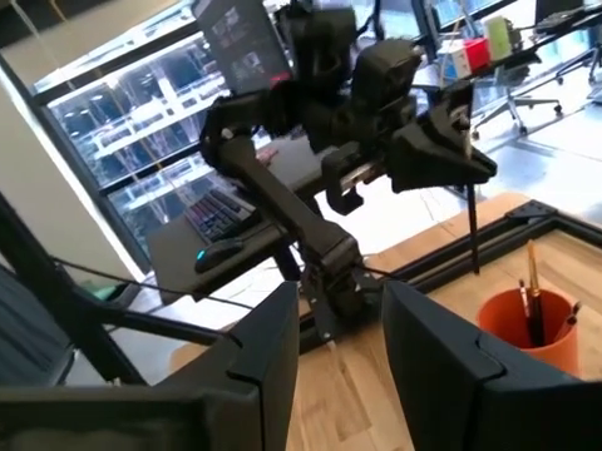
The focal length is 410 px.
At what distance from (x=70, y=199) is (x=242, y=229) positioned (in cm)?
280.7

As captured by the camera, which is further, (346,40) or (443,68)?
(443,68)

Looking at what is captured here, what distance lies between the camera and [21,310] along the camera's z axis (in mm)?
2836

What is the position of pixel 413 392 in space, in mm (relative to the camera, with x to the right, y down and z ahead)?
(23, 34, 82)

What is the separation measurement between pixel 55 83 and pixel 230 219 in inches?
112.48

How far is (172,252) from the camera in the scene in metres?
1.148

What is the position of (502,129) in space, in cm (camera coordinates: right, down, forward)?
(170.3, -81.3, 339.6)

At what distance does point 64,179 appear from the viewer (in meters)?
3.212

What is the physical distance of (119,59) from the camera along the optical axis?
320.7cm

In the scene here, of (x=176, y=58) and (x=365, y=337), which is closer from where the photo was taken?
(x=365, y=337)

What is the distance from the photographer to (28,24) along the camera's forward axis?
294.1 cm

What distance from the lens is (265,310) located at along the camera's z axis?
8.5cm

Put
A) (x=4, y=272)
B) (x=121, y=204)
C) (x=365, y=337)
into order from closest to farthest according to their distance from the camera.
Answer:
(x=365, y=337) < (x=4, y=272) < (x=121, y=204)

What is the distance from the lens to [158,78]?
10.891ft

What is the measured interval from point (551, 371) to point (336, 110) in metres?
0.352

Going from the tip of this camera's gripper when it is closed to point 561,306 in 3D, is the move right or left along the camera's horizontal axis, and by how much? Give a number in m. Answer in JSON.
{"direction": "right", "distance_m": 0.232}

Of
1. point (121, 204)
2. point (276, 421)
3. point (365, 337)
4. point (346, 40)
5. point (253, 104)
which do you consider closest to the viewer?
point (276, 421)

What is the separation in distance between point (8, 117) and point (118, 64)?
88.4 centimetres

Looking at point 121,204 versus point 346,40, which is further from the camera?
point 121,204

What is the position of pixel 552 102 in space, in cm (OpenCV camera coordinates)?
(206.0, -101.3, 326.9)

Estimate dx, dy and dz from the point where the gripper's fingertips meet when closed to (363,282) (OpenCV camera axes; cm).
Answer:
(9.0, 7.5, 56.0)

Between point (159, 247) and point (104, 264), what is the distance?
2575 millimetres

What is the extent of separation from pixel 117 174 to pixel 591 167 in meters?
3.488

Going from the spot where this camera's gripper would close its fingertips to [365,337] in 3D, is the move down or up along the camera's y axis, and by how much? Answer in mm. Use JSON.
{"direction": "down", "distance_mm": 154}

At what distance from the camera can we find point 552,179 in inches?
95.46

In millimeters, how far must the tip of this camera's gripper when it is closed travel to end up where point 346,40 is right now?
320

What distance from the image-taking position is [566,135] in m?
2.832
